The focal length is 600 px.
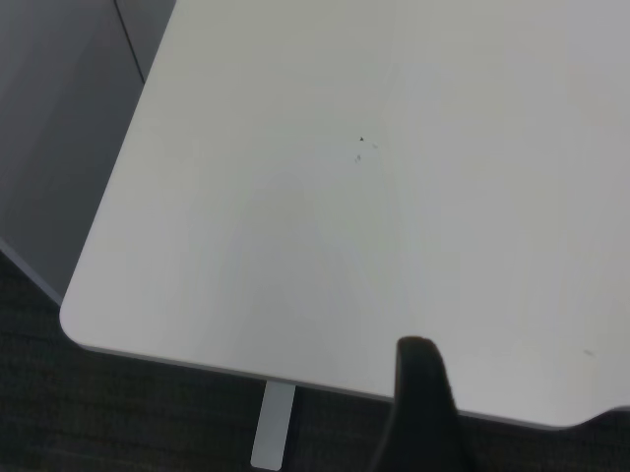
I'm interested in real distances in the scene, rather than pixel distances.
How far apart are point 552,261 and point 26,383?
1161 millimetres

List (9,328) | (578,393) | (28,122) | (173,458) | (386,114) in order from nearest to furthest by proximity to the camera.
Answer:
(578,393)
(386,114)
(28,122)
(173,458)
(9,328)

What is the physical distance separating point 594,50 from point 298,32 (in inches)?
11.79

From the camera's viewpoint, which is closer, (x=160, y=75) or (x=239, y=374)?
(x=239, y=374)

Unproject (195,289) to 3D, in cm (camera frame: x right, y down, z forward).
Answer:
(-10.4, 3.8, 49.9)

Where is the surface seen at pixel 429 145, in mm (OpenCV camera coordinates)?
(101, -92, 564)

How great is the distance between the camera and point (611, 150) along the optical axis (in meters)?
0.562

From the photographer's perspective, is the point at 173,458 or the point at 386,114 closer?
the point at 386,114

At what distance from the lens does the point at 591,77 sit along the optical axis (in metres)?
0.600

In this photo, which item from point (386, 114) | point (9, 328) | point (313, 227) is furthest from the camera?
point (9, 328)

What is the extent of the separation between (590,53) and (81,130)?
731 mm

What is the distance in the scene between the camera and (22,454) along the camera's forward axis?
122.4cm

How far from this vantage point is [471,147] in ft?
1.846

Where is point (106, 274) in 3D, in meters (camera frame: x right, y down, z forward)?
(-0.179, 0.026, 0.504)

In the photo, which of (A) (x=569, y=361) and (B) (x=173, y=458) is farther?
(B) (x=173, y=458)

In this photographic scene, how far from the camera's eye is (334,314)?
0.490m

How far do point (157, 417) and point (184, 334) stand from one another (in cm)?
85.8

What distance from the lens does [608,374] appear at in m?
0.471

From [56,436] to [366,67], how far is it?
1036 millimetres

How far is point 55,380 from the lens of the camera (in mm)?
1291

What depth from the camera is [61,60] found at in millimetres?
870

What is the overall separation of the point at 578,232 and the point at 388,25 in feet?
0.936

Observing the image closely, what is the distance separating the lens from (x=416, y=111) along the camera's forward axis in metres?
0.581
